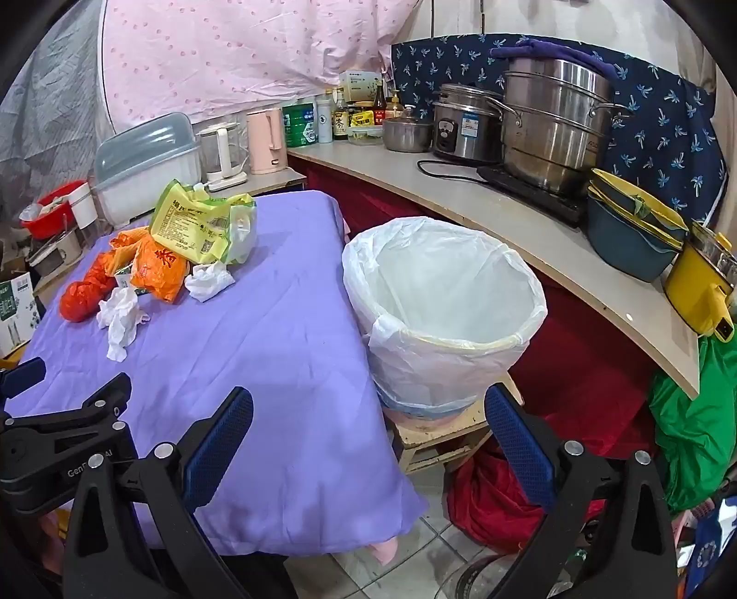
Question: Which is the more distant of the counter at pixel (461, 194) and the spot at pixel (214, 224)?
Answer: the counter at pixel (461, 194)

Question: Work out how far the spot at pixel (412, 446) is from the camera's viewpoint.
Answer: ~18 in

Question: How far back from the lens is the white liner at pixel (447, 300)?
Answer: ~20 in

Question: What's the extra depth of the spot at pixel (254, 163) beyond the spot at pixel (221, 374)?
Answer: ~25 in

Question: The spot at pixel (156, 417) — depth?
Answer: ~9 in

